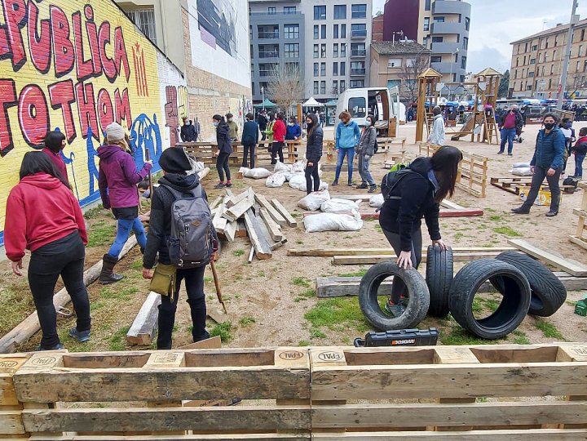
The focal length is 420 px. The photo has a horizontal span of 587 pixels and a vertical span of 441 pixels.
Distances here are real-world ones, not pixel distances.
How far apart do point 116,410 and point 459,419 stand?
6.09 feet

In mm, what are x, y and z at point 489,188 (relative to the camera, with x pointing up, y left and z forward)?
(900, -5460, 11874)

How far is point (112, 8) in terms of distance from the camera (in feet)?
34.2

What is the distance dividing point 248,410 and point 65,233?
2.37 m

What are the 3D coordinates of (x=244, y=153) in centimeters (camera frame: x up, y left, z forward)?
(246, 181, 1523)

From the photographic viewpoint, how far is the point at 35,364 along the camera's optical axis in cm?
226

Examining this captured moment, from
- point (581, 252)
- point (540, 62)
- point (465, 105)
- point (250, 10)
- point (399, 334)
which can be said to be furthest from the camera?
point (540, 62)

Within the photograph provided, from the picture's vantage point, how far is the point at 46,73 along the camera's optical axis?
7.65 metres

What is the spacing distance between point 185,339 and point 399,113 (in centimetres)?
2777

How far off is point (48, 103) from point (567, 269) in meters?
8.95

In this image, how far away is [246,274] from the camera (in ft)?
19.9

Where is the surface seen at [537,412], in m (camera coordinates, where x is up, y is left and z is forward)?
(-1.03, -1.31, 2.29)

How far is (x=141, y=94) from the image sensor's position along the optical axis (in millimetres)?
12500

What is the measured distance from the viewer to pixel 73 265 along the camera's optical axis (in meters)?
3.75

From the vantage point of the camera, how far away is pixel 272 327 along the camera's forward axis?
461 cm

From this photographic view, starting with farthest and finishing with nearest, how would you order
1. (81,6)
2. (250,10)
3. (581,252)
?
1. (250,10)
2. (81,6)
3. (581,252)

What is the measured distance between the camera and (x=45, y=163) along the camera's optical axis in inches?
137

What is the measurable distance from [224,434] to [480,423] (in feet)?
4.60

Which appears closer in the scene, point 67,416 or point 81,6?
point 67,416

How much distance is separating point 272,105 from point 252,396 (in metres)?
47.7

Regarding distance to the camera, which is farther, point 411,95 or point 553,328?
point 411,95

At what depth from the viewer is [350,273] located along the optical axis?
5.91 m

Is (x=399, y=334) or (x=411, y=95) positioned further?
(x=411, y=95)
